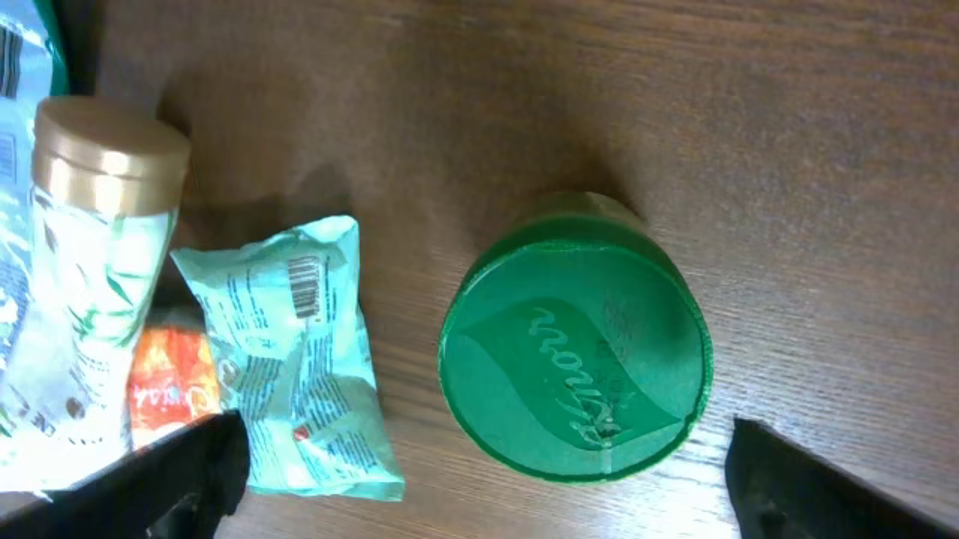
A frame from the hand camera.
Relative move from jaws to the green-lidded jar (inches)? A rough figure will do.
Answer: right 1, up 0, forward 1
